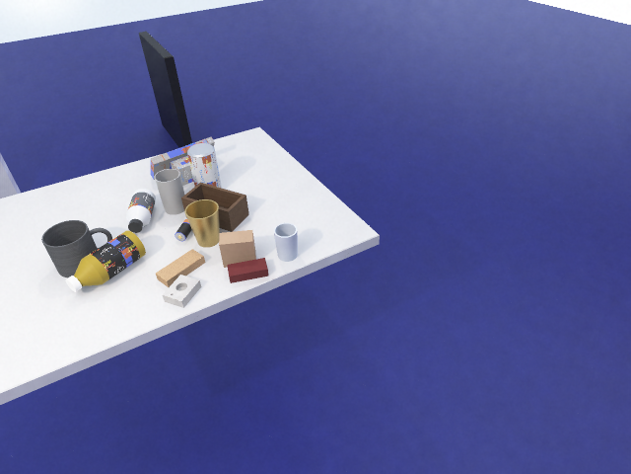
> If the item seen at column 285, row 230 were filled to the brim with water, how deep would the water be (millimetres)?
65
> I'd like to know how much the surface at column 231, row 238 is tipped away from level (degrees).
1
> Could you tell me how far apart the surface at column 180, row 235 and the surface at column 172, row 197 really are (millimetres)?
113
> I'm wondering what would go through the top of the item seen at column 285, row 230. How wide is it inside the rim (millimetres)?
43
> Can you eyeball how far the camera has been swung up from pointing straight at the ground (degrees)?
50
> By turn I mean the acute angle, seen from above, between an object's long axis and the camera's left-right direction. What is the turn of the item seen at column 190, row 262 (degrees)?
50
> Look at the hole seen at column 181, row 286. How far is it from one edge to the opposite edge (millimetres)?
22
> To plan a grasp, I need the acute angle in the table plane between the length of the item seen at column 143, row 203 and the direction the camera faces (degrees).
5
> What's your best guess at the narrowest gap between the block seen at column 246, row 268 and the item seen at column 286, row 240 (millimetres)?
31
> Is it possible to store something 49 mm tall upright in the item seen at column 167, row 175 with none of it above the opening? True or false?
True
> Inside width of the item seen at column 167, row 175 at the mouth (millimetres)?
55
